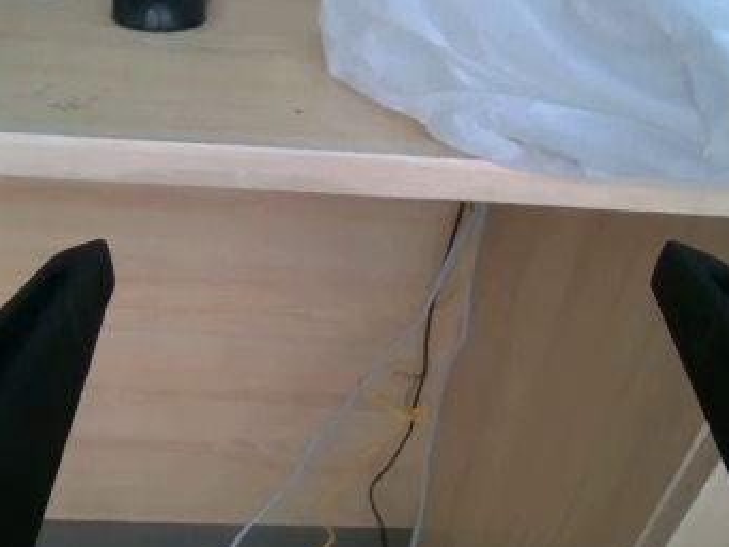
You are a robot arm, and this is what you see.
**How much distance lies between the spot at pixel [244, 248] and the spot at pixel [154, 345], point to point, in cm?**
Just about 19.4 cm.

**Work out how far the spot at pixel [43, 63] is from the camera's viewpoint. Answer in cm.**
Close to 31.6 cm.

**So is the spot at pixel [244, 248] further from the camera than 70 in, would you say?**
nope

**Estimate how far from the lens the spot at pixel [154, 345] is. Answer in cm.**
Depth: 90.5 cm.

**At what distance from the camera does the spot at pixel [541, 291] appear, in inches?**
Roughly 25.3 in from the viewpoint.

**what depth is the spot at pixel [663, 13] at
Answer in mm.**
208 mm from the camera.

